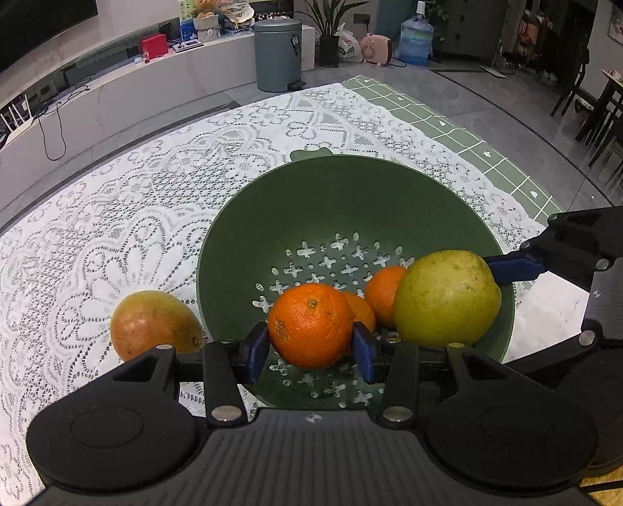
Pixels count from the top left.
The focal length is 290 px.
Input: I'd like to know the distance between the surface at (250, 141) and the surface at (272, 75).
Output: ~124 cm
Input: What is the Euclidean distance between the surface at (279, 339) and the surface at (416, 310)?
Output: ~8 cm
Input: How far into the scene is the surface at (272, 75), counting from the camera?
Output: ~130 cm
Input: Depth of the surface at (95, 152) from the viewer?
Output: ~110 cm
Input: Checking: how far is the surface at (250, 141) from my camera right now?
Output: ~37 cm
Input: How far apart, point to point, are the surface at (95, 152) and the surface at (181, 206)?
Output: ~135 cm
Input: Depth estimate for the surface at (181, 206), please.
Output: ~30 cm
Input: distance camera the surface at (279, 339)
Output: ~14 cm
